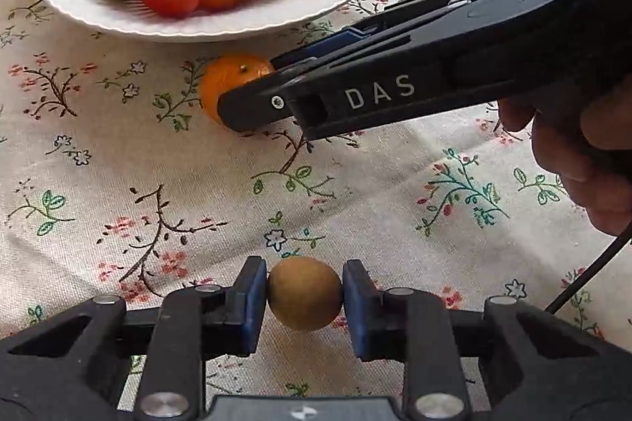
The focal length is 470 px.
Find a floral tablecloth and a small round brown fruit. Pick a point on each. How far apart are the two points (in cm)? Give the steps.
Floral tablecloth: pixel (5, 173), depth ≈ 19.3 cm
Small round brown fruit: pixel (305, 295), depth ≈ 13.9 cm
Difference in the image plane ≈ 14.9 cm
Depth difference = 19.3 − 13.9 = 5.4 cm
Total distance = √(difference in the image plane² + depth difference²) = √(14.9² + 5.4²) = 15.8 cm
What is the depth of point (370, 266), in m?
0.19
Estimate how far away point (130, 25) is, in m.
0.21
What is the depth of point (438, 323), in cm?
8.8
